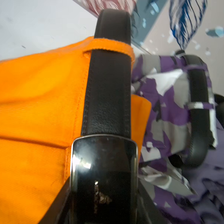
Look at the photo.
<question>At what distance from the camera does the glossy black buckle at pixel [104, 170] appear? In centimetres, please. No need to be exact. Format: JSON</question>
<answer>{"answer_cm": 7}</answer>
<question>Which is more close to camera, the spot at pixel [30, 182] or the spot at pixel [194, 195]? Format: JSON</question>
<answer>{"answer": "spot at pixel [30, 182]"}</answer>
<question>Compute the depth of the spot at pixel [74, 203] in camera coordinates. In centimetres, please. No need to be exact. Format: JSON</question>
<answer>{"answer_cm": 7}</answer>
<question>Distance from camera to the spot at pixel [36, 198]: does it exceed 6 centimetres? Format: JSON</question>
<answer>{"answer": true}</answer>
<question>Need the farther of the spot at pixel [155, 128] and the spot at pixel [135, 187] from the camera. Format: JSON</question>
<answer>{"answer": "spot at pixel [155, 128]"}</answer>
